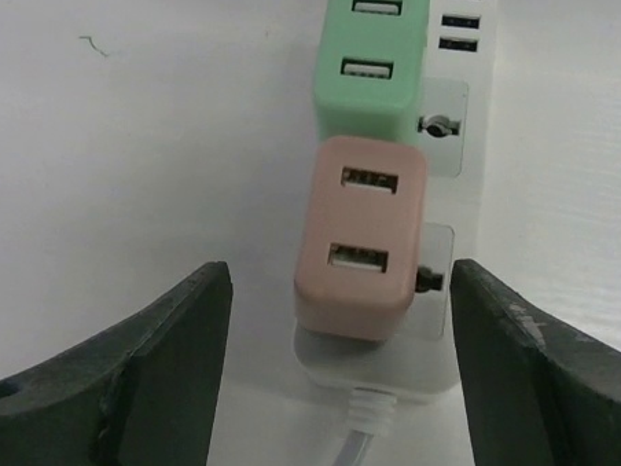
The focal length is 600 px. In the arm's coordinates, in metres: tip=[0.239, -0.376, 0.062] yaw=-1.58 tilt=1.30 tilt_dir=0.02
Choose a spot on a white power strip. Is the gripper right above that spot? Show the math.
White power strip: at (405, 367)
Spot straight below the gripper: (340, 272)
Error right in the image: about 0.015 m
Error up in the image: about -0.021 m
Image right, in the arm's axes = (cos(yaw), sin(yaw)) = (cos(-1.58), sin(-1.58)) = (-0.009, -1.000)
Image up, in the arm's axes = (-sin(yaw), cos(yaw)) = (1.000, -0.009)
Move = error right * image right + error up * image up = 0.015 * (-0.009, -1.000) + (-0.021) * (1.000, -0.009) = (-0.021, -0.015) m
Goal = tip + move = (0.239, -0.376) + (-0.021, -0.015) = (0.218, -0.391) m
Distance to move = sqrt((-0.021)^2 + (-0.015)^2) = 0.026 m
Lined up (within 0.02 m)? 0.026 >= 0.02, so no
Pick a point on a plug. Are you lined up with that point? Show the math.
Plug: at (366, 209)
Spot straight below the gripper: (340, 272)
Error right in the image: about 0.009 m
Error up in the image: about 0.006 m
Image right, in the arm's axes = (cos(yaw), sin(yaw)) = (cos(-1.58), sin(-1.58)) = (-0.009, -1.000)
Image up, in the arm's axes = (-sin(yaw), cos(yaw)) = (1.000, -0.009)
Move = error right * image right + error up * image up = 0.009 * (-0.009, -1.000) + 0.006 * (1.000, -0.009) = (0.006, -0.009) m
Goal = tip + move = (0.239, -0.376) + (0.006, -0.009) = (0.245, -0.385) m
Distance to move = sqrt(0.006^2 + (-0.009)^2) = 0.011 m
Lined up (within 0.02 m)? 0.011 < 0.02, so yes
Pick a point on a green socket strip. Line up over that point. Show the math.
Green socket strip: at (370, 62)
Spot straight below the gripper: (340, 272)
Error right in the image: about 0.011 m
Error up in the image: about 0.044 m
Image right, in the arm's axes = (cos(yaw), sin(yaw)) = (cos(-1.58), sin(-1.58)) = (-0.009, -1.000)
Image up, in the arm's axes = (-sin(yaw), cos(yaw)) = (1.000, -0.009)
Move = error right * image right + error up * image up = 0.011 * (-0.009, -1.000) + 0.044 * (1.000, -0.009) = (0.044, -0.011) m
Goal = tip + move = (0.239, -0.376) + (0.044, -0.011) = (0.283, -0.387) m
Distance to move = sqrt(0.044^2 + (-0.011)^2) = 0.045 m
Lined up to begin with (within 0.02 m)? 0.045 >= 0.02, so no
